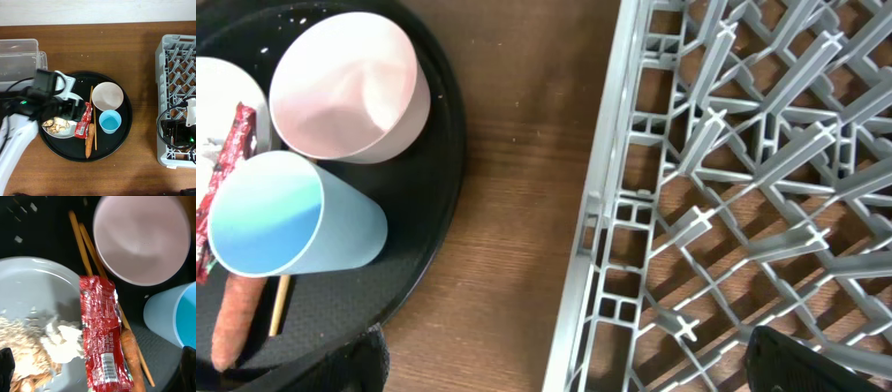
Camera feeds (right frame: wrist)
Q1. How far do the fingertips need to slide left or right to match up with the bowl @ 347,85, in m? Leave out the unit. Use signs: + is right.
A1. -0.184

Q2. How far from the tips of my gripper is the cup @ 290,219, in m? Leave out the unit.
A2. 0.248

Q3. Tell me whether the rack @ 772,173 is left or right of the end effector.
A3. right

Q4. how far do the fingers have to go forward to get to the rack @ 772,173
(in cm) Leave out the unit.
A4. 14.9

